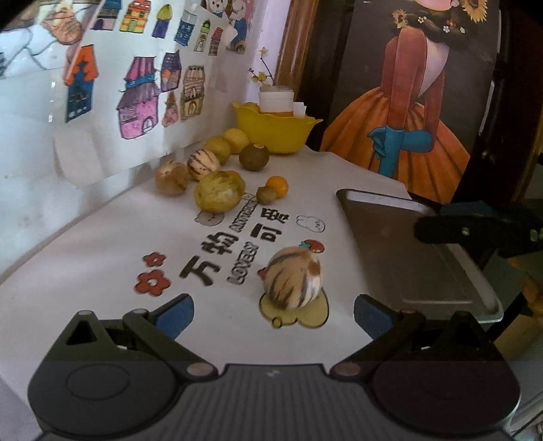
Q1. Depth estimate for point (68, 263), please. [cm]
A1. ~17.7 cm

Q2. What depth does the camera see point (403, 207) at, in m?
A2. ~0.441 m

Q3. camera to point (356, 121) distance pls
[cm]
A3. ~80.9 cm

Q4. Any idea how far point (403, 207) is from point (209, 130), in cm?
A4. ~42.5 cm

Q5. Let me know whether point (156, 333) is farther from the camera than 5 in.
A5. no

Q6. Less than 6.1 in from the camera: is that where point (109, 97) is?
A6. no

